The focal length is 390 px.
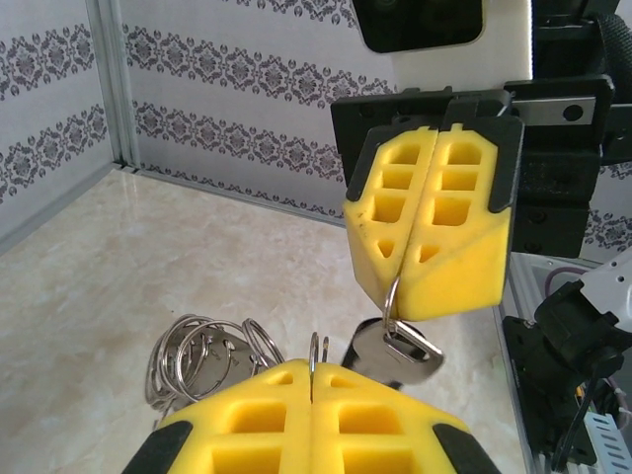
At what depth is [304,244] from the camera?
2.134 ft

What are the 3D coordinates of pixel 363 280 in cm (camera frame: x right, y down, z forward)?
(1.8, 1.3, 12.9)

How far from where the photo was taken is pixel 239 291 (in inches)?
21.59

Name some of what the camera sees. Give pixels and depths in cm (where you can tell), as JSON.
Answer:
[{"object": "key", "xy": [376, 354], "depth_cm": 11.7}, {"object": "keyring", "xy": [202, 356]}]

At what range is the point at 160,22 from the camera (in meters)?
0.646

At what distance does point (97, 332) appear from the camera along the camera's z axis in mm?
464

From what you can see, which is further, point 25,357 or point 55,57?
point 55,57

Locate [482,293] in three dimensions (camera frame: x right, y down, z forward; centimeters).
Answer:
(5.2, 1.6, 11.6)

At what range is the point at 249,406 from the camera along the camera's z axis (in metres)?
0.072

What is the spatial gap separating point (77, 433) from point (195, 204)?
1.324 feet

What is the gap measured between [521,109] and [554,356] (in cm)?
41.6

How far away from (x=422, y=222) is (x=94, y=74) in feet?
2.499

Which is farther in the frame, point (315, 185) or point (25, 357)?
point (315, 185)

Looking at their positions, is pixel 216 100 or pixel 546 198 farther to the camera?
pixel 216 100

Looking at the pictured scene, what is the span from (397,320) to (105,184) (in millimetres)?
718

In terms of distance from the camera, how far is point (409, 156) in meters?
0.136

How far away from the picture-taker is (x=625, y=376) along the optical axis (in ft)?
1.736

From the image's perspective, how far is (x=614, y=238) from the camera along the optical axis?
69.6 centimetres
